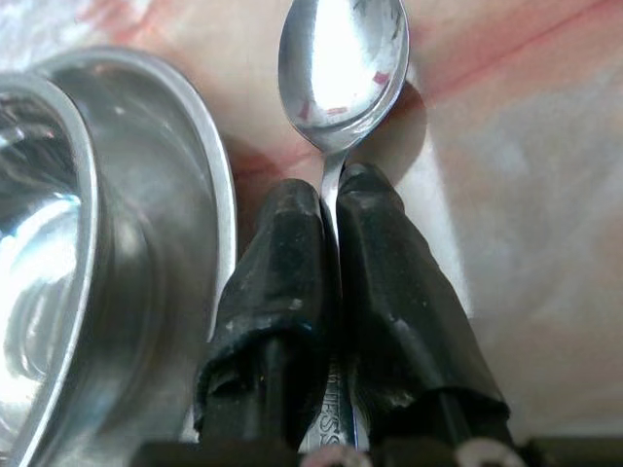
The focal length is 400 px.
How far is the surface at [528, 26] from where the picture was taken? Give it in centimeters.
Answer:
The depth is 9.6 cm.
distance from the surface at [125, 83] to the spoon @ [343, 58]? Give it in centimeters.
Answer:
Just about 7.3 cm.
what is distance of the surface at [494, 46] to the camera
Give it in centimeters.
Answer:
9.9 cm or so.
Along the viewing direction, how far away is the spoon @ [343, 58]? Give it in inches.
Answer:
Close to 4.3 in.
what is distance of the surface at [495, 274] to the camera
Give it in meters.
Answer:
Looks like 0.086 m.
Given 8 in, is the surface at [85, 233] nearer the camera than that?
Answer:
Yes.
